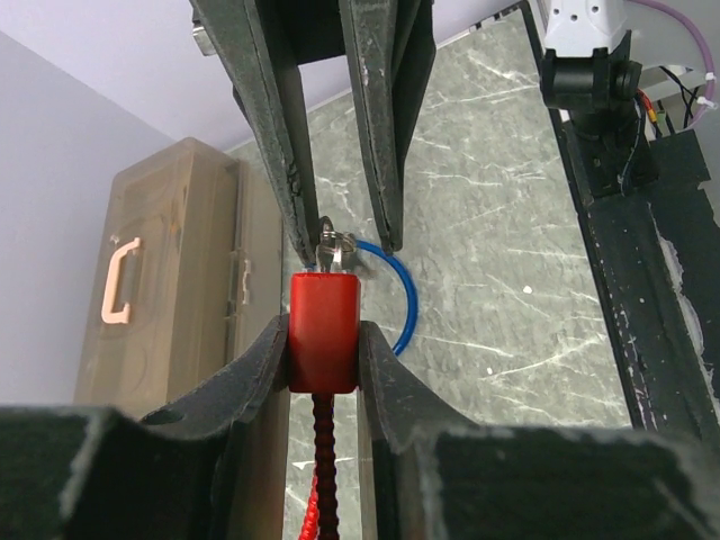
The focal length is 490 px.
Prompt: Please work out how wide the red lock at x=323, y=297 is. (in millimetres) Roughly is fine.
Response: 18 mm

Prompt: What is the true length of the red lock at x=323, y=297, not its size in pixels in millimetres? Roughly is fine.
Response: 30 mm

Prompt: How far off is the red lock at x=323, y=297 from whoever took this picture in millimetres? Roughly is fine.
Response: 123 mm

